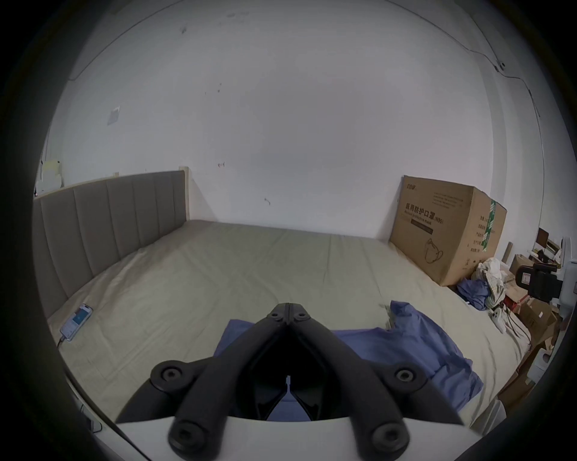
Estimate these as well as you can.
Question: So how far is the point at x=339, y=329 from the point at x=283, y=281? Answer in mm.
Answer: ~257mm

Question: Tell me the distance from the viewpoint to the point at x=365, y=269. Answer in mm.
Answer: ~713mm

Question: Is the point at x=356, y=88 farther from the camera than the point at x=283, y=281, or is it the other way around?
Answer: the point at x=356, y=88

